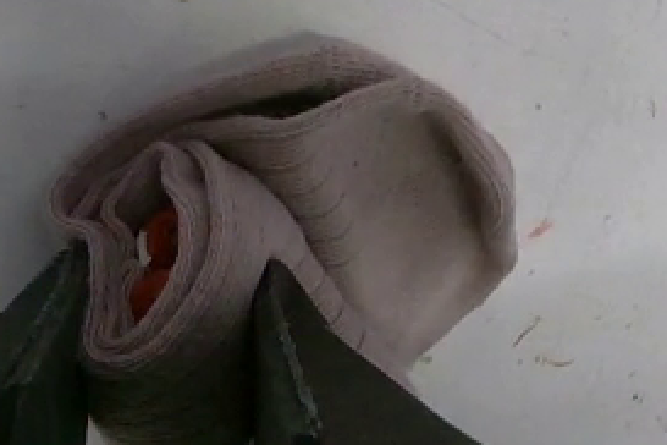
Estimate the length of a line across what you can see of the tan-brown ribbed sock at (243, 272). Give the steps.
Real size: about 7.1 cm
Endpoints: (106, 436), (409, 75)
Size in pixels = sqrt((409 - 106)^2 + (436 - 75)^2) = 471 px
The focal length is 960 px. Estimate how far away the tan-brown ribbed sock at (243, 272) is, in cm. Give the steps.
Depth = focal length * real size / size in pixels = 960 * 7.1 / 471 = 14.5 cm
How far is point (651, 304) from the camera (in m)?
0.24
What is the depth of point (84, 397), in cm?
13.0
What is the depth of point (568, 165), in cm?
20.2
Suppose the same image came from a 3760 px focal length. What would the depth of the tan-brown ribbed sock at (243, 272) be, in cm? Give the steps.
Depth = focal length * real size / size in pixels = 3760 * 7.1 / 471 = 56.7 cm
